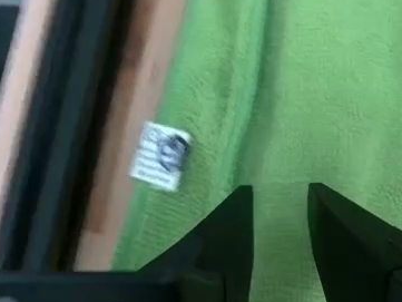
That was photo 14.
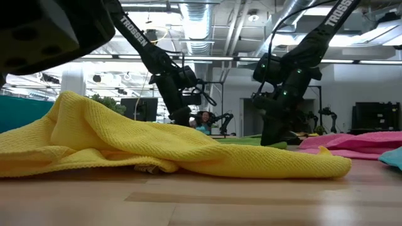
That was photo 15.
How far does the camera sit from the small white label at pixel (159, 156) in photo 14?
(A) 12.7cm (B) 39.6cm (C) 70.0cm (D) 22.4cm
(A)
